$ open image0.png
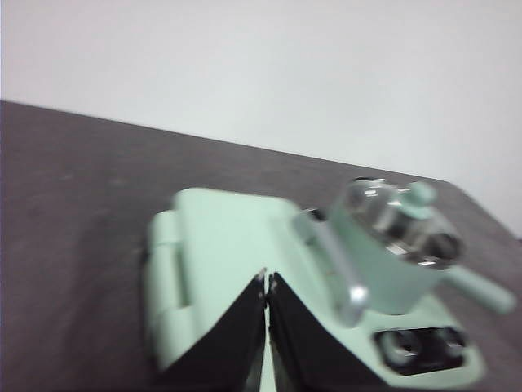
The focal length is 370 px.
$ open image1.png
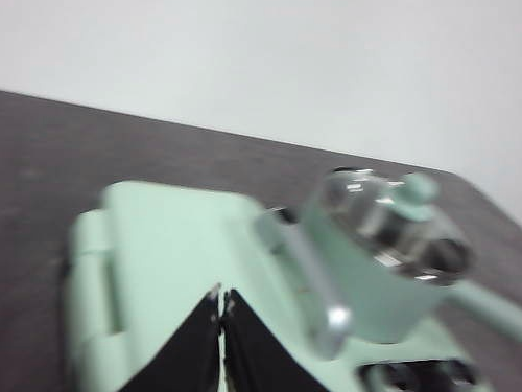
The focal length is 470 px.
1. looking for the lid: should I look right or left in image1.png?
right
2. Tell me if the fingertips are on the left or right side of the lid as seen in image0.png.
left
